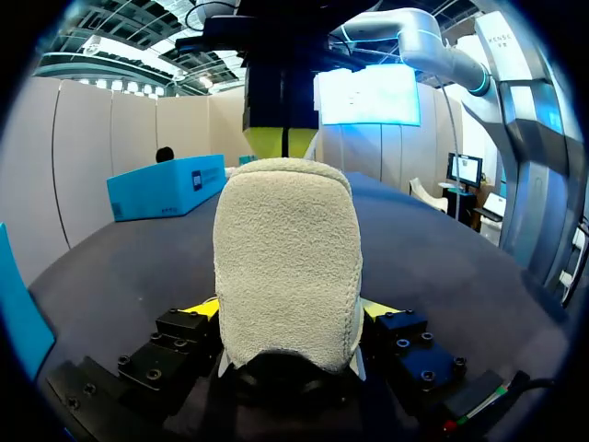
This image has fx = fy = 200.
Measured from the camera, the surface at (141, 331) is 11.5 cm away.
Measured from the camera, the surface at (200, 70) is 357.8 cm away.
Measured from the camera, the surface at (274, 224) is 6.3 cm away.
